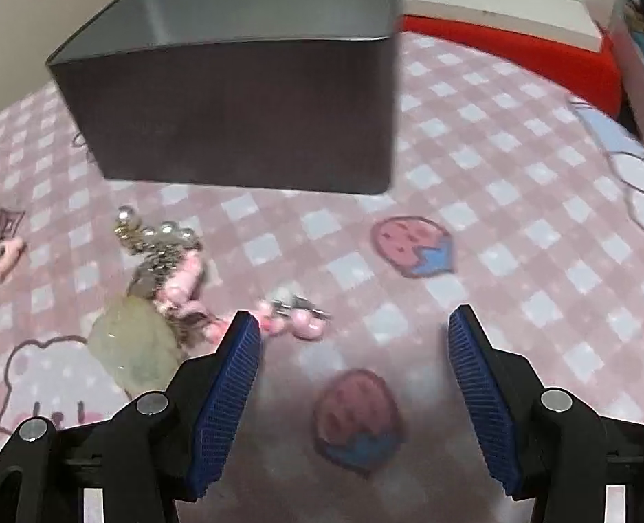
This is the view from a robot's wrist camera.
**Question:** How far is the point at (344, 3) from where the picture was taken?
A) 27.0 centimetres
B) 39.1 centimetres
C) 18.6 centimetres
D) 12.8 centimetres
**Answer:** C)

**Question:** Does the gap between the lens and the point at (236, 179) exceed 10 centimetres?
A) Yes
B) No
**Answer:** A)

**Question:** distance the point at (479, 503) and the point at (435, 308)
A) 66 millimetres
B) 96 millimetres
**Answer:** A)

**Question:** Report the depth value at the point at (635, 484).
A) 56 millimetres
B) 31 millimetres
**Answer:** A)

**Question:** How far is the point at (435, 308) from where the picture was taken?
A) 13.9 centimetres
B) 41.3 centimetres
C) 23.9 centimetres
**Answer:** A)

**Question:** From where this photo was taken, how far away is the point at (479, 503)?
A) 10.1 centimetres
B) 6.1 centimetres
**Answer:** A)

